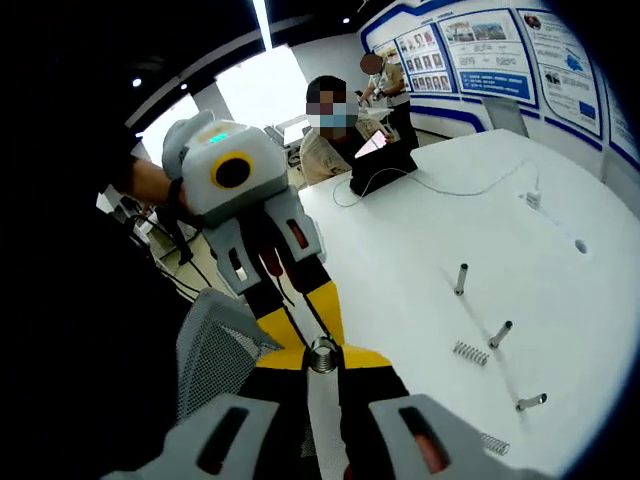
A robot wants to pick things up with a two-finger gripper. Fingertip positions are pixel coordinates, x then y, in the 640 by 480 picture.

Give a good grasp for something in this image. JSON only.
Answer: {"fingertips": [[458, 270], [465, 291]]}

